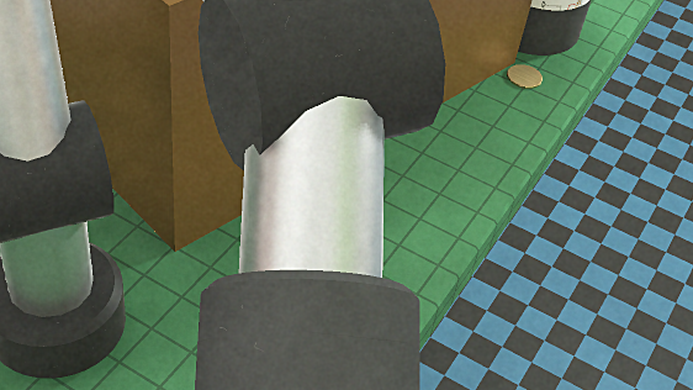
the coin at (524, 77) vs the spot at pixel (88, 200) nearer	spot at pixel (88, 200)
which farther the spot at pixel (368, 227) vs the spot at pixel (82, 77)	spot at pixel (82, 77)
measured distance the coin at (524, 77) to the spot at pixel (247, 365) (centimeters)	50.3
